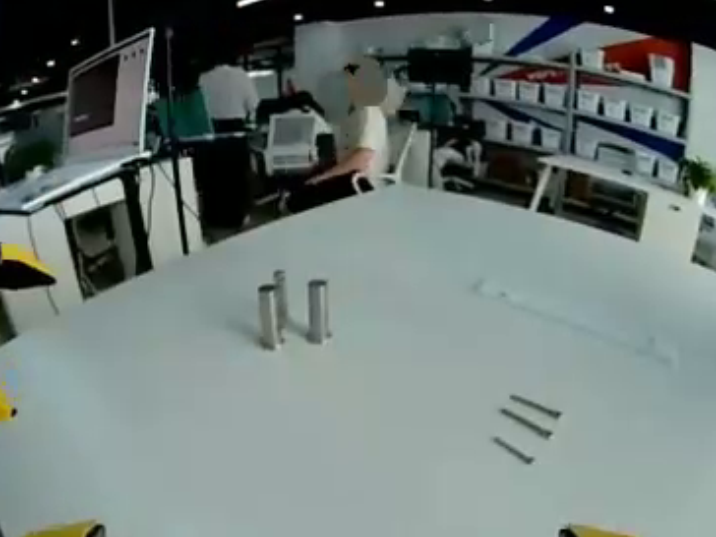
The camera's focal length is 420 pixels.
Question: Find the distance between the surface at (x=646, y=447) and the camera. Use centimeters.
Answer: 28.3 centimeters.

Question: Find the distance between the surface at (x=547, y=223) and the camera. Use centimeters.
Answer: 94.8 centimeters.

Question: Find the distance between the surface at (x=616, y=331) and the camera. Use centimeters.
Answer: 47.1 centimeters.

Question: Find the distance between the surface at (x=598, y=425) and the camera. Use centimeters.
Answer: 31.2 centimeters.

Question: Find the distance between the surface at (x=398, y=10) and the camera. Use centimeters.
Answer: 533.6 centimeters.

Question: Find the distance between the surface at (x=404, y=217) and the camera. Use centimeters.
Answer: 89.0 centimeters.

